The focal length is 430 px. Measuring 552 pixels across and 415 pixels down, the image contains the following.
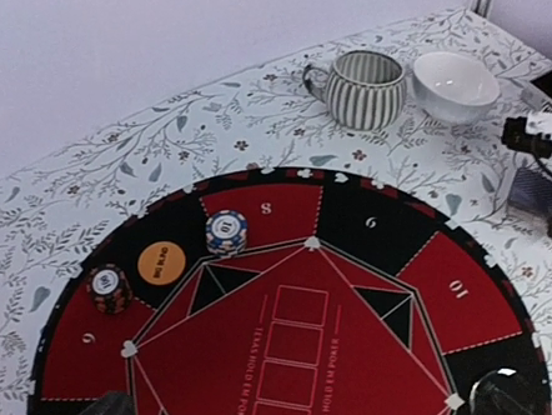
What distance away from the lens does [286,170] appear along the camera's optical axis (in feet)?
1.58

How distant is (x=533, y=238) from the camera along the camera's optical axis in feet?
1.37

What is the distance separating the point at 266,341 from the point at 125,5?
0.40 meters

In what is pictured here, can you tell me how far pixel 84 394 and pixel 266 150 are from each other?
332 millimetres

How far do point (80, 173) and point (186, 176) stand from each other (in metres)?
0.14

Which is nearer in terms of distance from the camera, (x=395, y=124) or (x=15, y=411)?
(x=15, y=411)

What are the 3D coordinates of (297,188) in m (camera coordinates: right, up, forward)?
(0.024, 0.021, 0.464)

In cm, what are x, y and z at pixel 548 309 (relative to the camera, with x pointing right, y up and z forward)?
(27.6, -10.5, 36.3)

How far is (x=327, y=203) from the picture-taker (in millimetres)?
451

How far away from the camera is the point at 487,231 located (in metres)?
0.42

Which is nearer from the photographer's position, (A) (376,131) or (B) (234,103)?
(A) (376,131)

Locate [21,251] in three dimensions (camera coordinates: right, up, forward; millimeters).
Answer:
(-288, -50, 423)

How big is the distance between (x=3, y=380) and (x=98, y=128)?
0.34 metres

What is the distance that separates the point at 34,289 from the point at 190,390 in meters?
0.20

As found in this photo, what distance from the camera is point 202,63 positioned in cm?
56.3

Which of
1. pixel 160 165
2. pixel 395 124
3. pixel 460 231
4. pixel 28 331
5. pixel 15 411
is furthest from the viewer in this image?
pixel 395 124

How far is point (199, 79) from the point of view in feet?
1.90

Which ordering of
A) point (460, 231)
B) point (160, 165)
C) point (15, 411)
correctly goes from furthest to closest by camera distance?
point (160, 165) → point (460, 231) → point (15, 411)

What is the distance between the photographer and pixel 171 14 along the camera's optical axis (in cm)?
48.5

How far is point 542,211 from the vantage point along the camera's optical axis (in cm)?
39.5

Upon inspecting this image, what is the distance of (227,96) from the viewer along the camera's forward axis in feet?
1.88

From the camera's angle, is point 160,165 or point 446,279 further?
point 160,165

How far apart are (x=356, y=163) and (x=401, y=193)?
66mm
